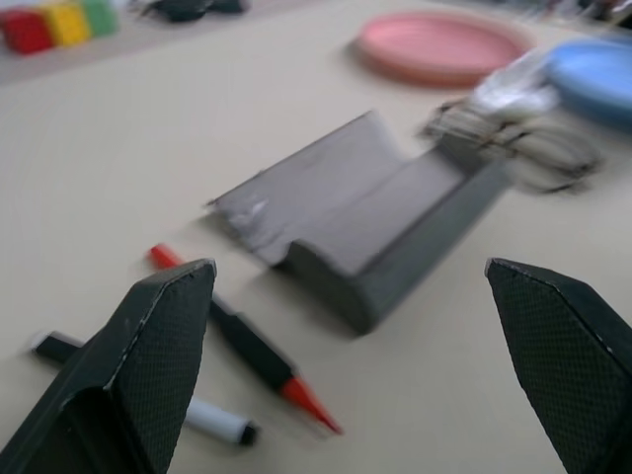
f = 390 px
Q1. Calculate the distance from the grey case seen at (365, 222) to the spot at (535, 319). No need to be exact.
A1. Around 16 centimeters, point to point.

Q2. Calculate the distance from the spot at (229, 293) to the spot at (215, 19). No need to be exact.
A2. Around 54 centimeters, point to point.

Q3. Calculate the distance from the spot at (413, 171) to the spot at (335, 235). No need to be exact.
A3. Around 9 centimeters, point to point.

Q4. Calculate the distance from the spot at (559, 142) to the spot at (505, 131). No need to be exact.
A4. Around 5 centimeters, point to point.

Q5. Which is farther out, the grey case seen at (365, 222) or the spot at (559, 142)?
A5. The spot at (559, 142) is farther.

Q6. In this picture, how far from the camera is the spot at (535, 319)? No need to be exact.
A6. It's about 8 centimeters away.

